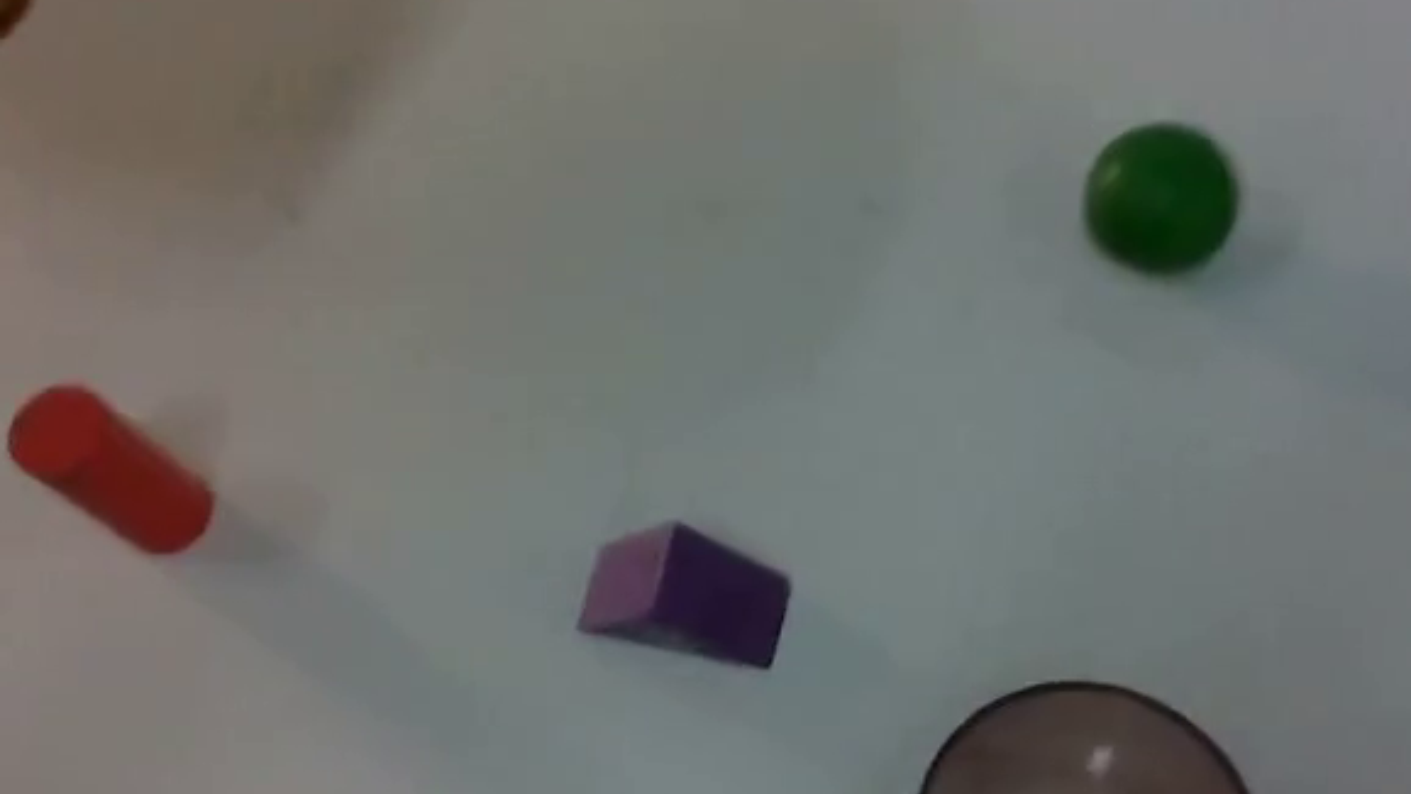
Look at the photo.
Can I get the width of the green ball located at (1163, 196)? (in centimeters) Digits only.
4.3
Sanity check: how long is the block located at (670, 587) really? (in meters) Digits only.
0.057
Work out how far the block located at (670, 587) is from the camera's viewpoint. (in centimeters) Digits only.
40.3
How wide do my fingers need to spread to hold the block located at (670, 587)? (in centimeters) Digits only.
3.3
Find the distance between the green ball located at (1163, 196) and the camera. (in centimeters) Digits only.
43.1
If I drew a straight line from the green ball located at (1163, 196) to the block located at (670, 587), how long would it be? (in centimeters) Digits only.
18.2
